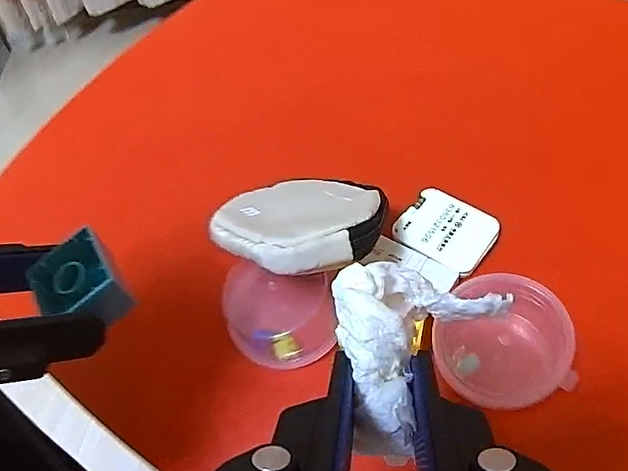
> What's the range from the camera to the white card at (446, 229)?
24.6 cm
> How wide does the white card at (446, 229) measure?
4.7 cm
